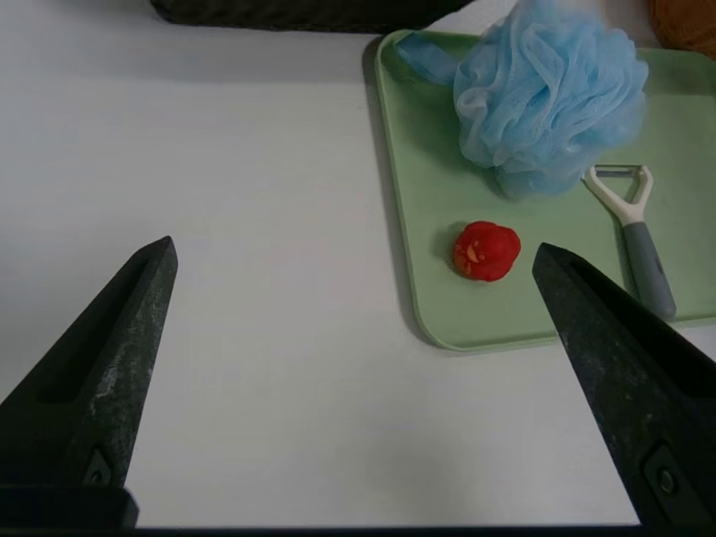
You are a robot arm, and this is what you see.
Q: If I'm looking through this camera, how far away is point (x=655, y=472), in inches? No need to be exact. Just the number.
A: 3
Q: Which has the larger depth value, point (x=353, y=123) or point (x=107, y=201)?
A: point (x=353, y=123)
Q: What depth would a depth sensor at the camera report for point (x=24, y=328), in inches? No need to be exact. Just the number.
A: 11
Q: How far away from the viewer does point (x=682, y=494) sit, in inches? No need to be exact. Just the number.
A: 3
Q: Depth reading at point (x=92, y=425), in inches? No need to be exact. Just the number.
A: 3
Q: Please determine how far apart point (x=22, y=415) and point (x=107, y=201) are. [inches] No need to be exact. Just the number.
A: 11
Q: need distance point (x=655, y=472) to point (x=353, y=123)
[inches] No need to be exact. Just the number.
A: 13
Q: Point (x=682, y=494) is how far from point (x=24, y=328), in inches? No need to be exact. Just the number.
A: 13
